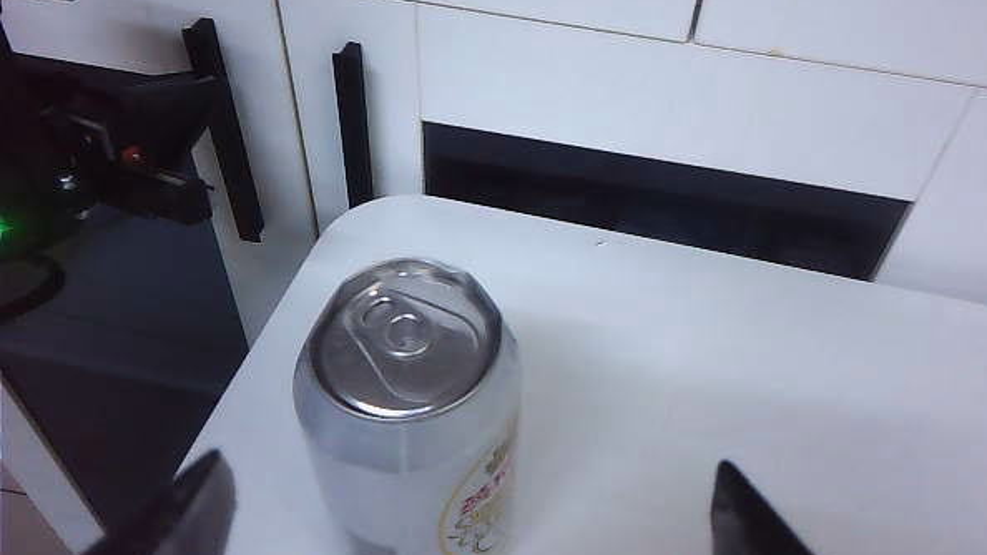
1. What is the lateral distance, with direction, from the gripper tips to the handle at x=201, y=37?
Left by 0.167 m
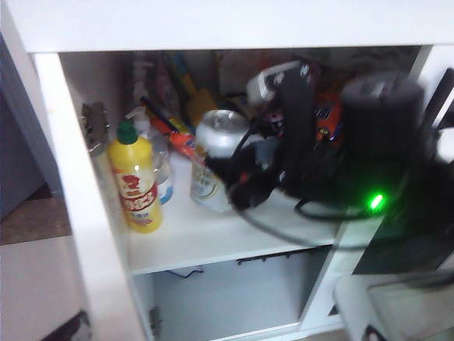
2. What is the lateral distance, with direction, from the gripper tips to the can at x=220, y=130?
Left by 0.035 m
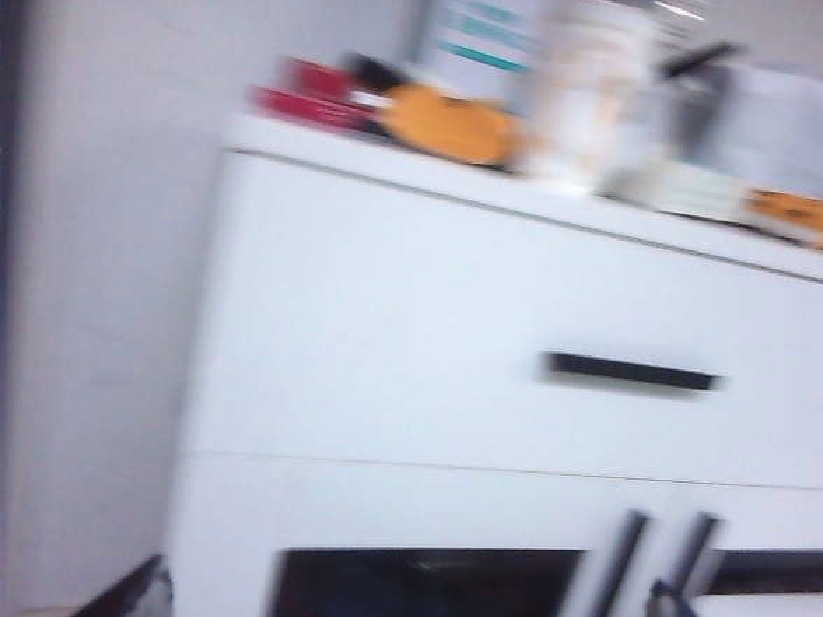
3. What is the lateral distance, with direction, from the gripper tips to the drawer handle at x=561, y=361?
Right by 0.081 m
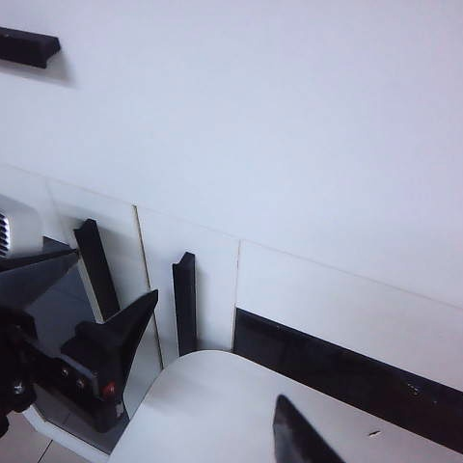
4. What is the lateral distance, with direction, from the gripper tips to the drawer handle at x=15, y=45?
Left by 0.070 m
